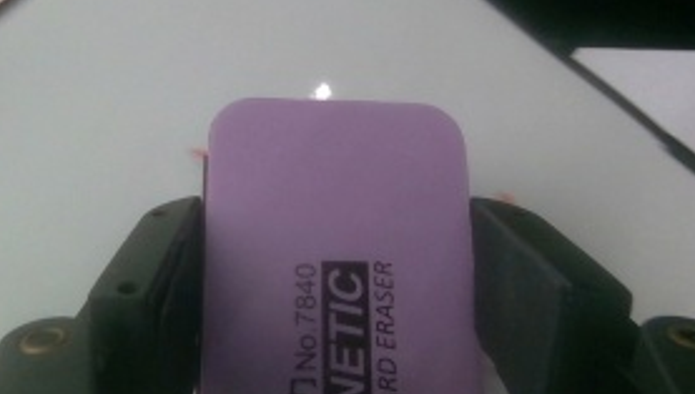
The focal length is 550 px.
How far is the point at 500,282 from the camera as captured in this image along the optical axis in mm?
85

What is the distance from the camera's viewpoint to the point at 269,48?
0.135m

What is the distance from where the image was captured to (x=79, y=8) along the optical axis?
0.128 meters

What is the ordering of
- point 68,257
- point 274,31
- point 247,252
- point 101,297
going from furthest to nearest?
1. point 274,31
2. point 68,257
3. point 247,252
4. point 101,297

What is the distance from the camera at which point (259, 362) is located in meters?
0.081

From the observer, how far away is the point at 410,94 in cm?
13.9

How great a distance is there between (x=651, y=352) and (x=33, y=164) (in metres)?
0.120

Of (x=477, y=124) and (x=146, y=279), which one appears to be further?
(x=477, y=124)

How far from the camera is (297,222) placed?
0.089 metres

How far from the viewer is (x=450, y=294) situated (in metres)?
0.090

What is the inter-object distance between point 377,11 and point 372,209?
0.237ft

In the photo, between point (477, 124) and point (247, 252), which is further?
point (477, 124)

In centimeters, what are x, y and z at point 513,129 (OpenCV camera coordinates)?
(4.1, -1.7, 14.3)

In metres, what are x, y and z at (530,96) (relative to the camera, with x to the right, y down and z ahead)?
(0.046, -0.026, 0.146)

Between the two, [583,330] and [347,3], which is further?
[347,3]

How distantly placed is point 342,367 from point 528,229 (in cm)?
3.5

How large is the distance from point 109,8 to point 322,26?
5.4 centimetres

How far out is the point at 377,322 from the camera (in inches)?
3.38

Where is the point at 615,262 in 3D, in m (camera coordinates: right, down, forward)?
(0.064, 0.016, 0.139)

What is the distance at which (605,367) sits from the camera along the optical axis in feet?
0.238

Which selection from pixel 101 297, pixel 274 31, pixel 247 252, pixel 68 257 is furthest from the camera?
pixel 274 31

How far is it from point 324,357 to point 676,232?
0.106 m
